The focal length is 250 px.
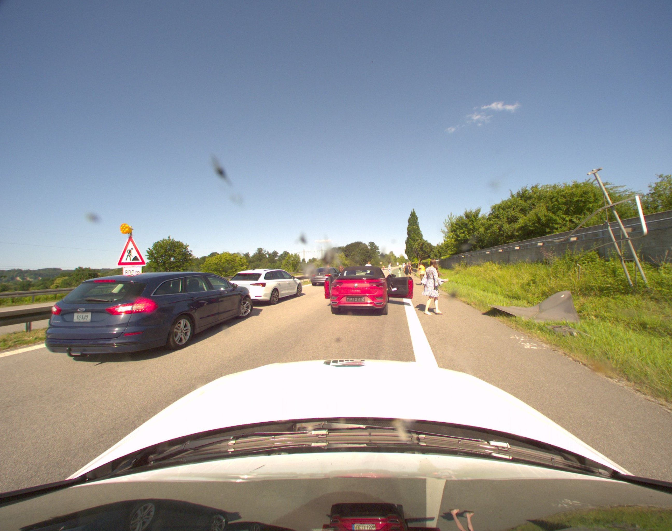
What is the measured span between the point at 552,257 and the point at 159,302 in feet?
48.1

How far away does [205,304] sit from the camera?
5.63 m

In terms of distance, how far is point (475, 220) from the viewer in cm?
2775

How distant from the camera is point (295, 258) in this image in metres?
78.5

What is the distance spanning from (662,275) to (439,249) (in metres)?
44.6

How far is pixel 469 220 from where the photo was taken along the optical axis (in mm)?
27512

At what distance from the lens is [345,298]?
7440 millimetres

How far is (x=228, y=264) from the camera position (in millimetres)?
47814

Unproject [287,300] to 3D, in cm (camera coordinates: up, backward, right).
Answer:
(-165, -1137, -240)

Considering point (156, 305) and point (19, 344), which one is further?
point (19, 344)

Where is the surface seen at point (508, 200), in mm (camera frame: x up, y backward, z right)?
(4876, -19692, 13131)

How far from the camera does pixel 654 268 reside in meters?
7.45

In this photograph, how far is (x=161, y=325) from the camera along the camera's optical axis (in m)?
4.37

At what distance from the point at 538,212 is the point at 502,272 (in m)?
4.24

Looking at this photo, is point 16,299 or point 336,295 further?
point 16,299

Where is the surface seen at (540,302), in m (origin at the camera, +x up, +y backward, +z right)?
(-1.32, -8.64, 6.89)

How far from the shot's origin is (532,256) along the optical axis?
47.6 feet

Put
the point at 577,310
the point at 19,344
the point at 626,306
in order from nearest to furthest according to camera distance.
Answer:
1. the point at 19,344
2. the point at 626,306
3. the point at 577,310

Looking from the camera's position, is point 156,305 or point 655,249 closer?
point 156,305

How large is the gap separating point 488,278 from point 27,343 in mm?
19850

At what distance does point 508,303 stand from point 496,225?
12.3m

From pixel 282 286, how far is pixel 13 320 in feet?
23.5

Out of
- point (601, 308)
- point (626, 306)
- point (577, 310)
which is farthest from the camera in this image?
point (577, 310)
